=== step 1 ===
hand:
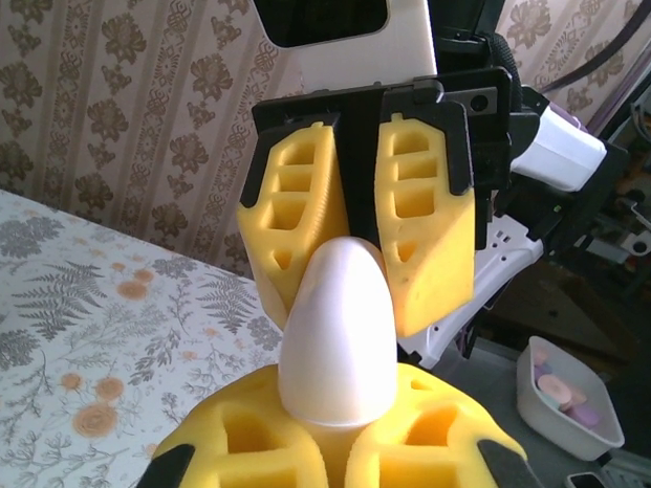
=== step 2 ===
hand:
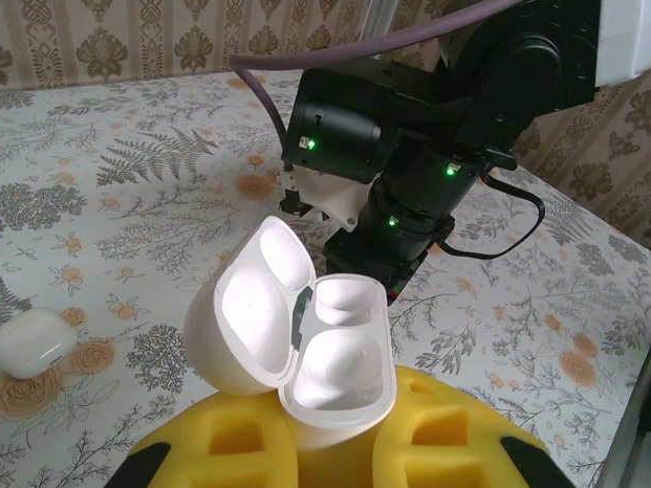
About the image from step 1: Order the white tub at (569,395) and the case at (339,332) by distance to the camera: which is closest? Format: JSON {"answer": "case"}
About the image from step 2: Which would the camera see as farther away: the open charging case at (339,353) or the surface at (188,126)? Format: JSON {"answer": "surface at (188,126)"}
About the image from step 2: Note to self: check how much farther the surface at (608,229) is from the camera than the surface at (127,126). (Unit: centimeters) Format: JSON {"answer_cm": 14}
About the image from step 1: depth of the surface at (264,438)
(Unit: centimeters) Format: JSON {"answer_cm": 7}
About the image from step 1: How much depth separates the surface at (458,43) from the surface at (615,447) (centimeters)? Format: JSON {"answer_cm": 45}
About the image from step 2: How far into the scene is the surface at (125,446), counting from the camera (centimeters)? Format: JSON {"answer_cm": 26}
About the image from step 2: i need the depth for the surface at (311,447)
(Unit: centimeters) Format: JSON {"answer_cm": 7}
